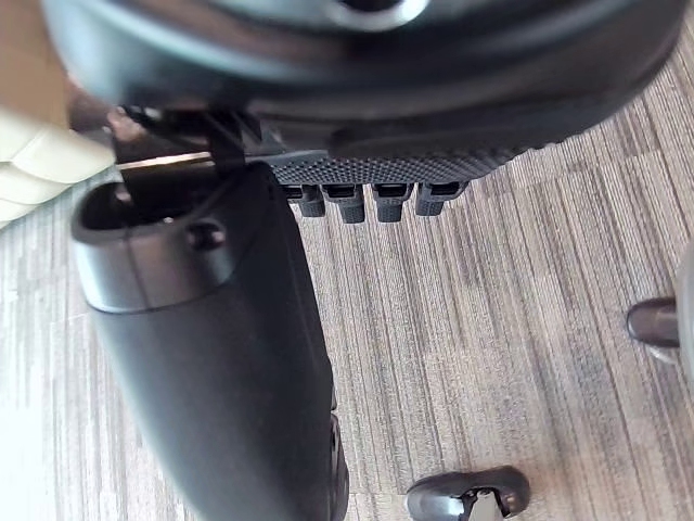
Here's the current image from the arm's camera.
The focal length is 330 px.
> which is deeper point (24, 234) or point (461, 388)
point (24, 234)
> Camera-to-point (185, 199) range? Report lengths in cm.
4.5 centimetres
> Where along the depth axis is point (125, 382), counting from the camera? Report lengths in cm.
4.6 centimetres
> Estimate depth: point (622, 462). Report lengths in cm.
47.8 centimetres
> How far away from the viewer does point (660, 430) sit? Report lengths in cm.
46.7 centimetres
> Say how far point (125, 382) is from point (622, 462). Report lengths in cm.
66.9 centimetres
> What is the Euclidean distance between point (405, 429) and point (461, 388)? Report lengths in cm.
12.8 centimetres
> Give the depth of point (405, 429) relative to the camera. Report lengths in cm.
59.2 centimetres
